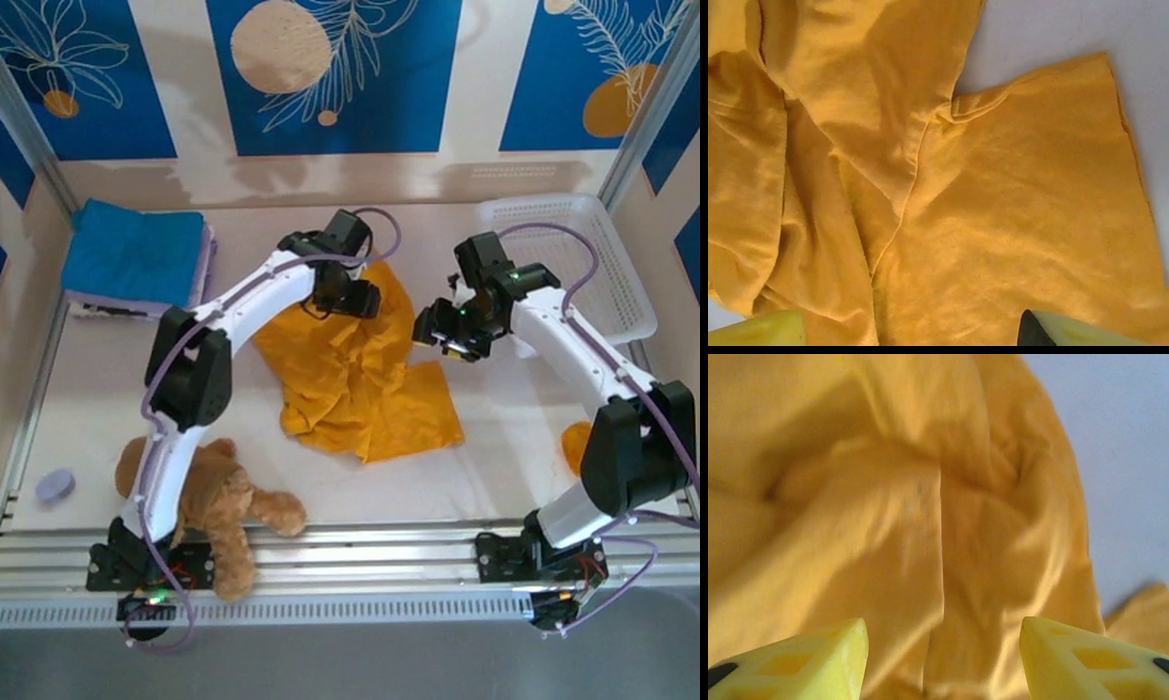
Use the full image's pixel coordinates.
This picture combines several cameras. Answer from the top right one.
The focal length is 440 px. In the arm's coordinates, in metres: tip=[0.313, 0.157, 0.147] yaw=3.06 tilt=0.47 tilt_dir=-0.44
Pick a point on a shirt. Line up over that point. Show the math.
Shirt: at (1022, 207)
Spot straight below the gripper: (1033, 171)
Gap right in the image ~ -0.003 m
Gap up in the image ~ -0.019 m
Image right, in the arm's axes = (cos(yaw), sin(yaw)) = (cos(3.06), sin(3.06)) = (-0.997, 0.082)
Image up, in the arm's axes = (-sin(yaw), cos(yaw)) = (-0.082, -0.997)
Move = gap right * image right + gap up * image up = -0.003 * (-0.997, 0.082) + (-0.019) * (-0.082, -0.997) = (0.005, 0.019) m
Goal = tip + move = (0.313, 0.157) + (0.005, 0.019) = (0.318, 0.176) m
Length of the move = sqrt(0.005**2 + 0.019**2) = 0.01965 m
Lined up before moving (within 0.02 m)? 0.01965 < 0.02, so yes
